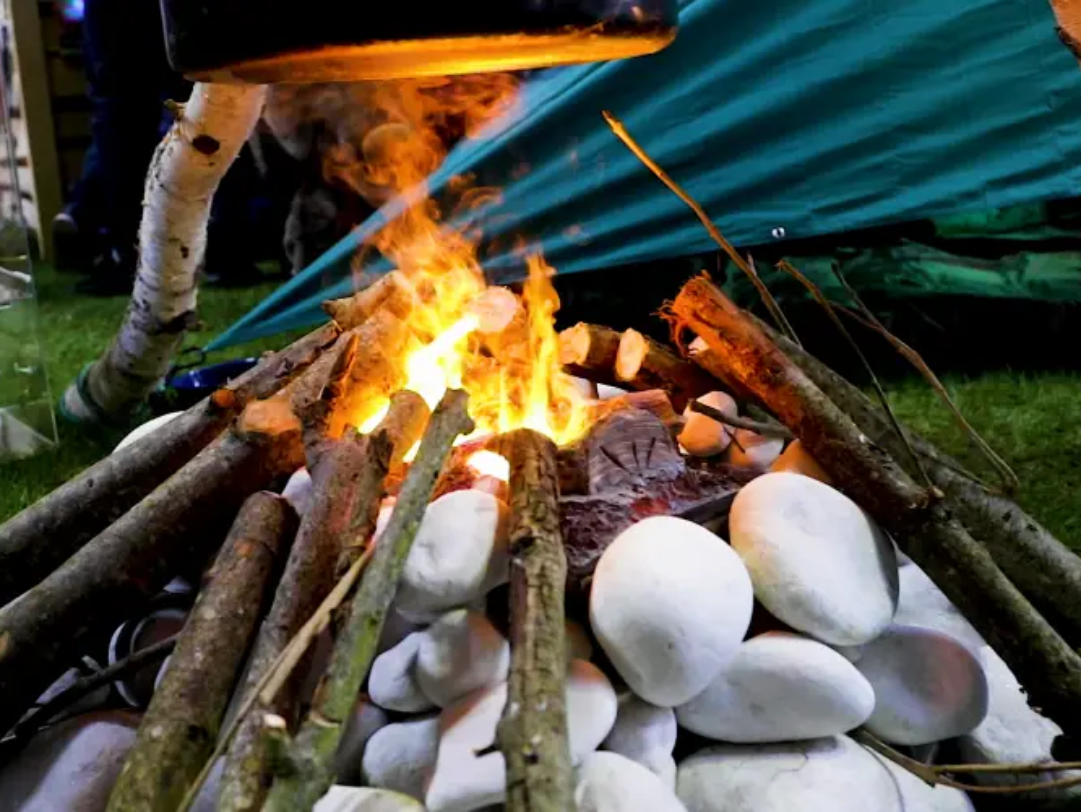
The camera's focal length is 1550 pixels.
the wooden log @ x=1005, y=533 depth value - 1.42 m
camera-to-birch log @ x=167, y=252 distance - 2.09 m
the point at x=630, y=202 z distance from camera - 2.31 m
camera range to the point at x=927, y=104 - 2.30 m
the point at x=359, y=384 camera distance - 1.51 m
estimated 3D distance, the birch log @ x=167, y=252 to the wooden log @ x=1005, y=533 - 1.20 m
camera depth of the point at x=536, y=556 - 1.22 m
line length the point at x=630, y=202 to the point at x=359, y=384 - 0.91 m
